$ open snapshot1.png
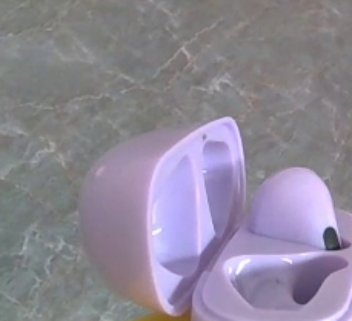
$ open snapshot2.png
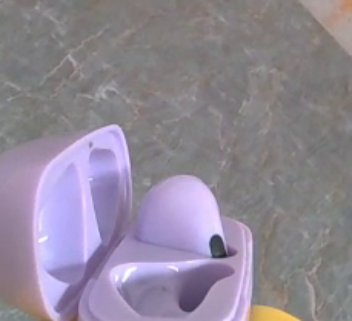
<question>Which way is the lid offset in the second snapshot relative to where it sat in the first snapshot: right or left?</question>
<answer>left</answer>
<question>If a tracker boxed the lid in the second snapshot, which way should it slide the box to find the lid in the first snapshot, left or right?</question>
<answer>right</answer>
